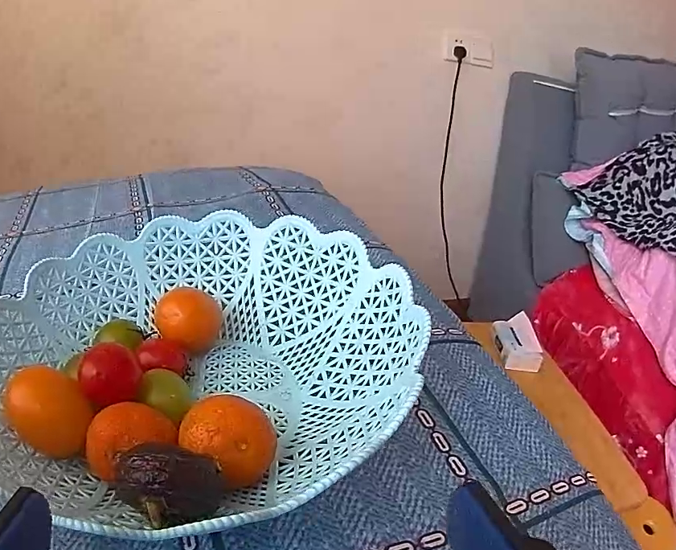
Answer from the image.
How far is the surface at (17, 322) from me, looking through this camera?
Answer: approximately 22.1cm
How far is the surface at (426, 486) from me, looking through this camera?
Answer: approximately 20.6cm
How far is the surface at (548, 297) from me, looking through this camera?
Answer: approximately 135.0cm
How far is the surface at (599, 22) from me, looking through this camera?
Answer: approximately 141.2cm
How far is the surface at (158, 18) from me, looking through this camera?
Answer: approximately 100.7cm
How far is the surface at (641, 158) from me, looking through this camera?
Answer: approximately 124.6cm
